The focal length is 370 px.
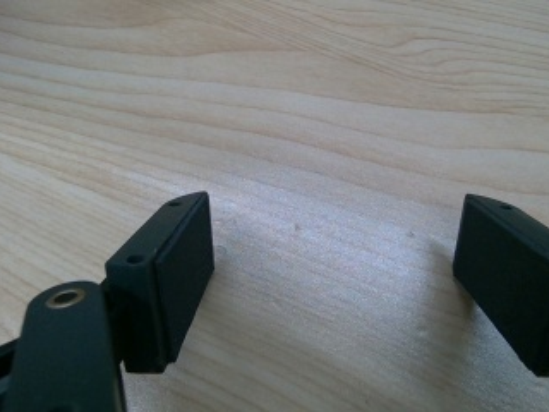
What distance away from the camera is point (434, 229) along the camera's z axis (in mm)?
106

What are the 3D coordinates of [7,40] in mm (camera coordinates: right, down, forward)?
(-107, -67, 158)

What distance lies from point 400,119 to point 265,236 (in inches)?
2.47

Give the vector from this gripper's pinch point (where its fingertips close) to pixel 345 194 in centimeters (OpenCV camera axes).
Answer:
(0.4, -1.0, 0.2)

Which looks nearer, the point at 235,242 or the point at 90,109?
the point at 235,242

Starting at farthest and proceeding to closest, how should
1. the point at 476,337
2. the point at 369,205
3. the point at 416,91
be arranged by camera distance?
the point at 416,91 > the point at 369,205 > the point at 476,337

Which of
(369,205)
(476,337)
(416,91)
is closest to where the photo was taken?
(476,337)

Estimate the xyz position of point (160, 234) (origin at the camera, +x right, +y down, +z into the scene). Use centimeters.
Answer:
(-2.1, 0.5, 7.2)

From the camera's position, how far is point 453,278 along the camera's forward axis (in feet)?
0.322

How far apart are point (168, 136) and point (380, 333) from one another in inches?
3.58

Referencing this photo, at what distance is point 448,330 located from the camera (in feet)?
0.301

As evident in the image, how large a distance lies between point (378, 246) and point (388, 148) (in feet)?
0.116

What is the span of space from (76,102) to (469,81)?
0.143 meters

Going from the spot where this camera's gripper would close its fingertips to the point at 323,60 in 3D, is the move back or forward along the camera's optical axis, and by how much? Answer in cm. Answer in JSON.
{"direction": "forward", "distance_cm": 3.0}

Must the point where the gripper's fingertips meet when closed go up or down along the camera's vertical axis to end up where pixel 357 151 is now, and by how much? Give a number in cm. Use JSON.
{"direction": "up", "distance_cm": 2.4}

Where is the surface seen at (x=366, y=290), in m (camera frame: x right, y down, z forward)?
(0.025, 0.023, 0.099)

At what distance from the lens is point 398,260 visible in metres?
0.102

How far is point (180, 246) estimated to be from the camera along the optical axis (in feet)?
0.242

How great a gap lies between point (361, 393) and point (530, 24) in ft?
0.521

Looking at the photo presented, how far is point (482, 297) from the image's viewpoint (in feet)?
0.252

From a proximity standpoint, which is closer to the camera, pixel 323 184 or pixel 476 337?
pixel 476 337

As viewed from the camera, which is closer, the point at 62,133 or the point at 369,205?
the point at 369,205

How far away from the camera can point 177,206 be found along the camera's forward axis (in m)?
0.083

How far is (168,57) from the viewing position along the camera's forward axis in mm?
147

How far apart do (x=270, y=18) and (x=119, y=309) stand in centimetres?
13.5

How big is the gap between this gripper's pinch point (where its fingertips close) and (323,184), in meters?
0.014

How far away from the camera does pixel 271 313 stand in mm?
98
